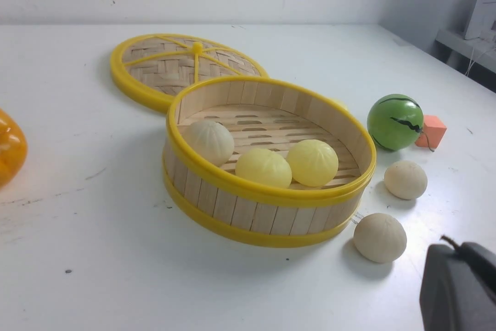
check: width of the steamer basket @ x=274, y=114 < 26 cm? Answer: yes
